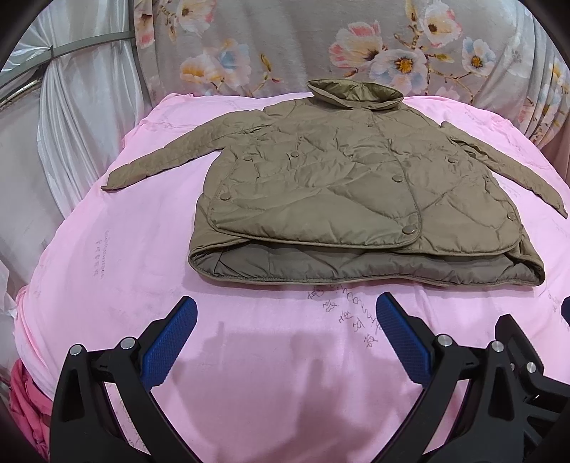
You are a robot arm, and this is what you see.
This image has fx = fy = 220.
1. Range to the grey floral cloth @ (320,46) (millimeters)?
approx. 497 mm
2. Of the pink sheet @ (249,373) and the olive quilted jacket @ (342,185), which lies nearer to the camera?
the pink sheet
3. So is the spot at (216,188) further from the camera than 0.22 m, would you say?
yes
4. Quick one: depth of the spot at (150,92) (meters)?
approx. 0.568 m
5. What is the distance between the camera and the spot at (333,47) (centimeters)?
approx. 49.4 cm
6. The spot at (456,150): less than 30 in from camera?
yes
